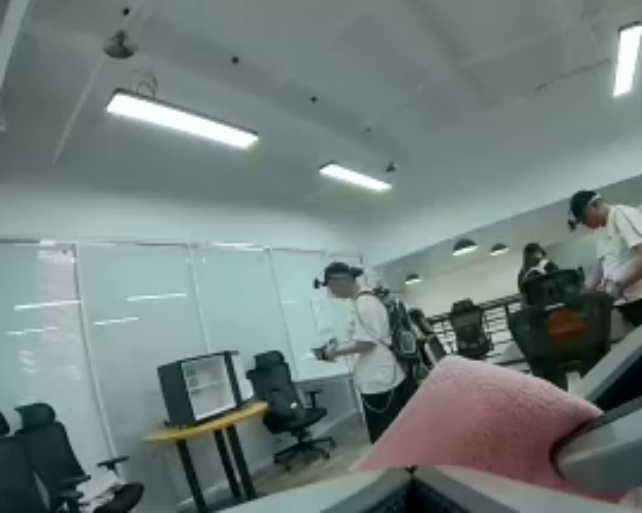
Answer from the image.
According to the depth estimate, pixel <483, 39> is 3.34 m from the camera.
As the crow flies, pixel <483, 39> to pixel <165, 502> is 5.45 m.
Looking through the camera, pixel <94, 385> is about 2.73 m away.
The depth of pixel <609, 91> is 3.90 m.
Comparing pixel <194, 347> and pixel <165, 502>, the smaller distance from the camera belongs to pixel <165, 502>.
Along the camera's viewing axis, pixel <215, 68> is 3.24 m out.
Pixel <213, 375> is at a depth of 2.84 m.
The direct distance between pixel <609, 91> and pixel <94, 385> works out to 6.91 m.
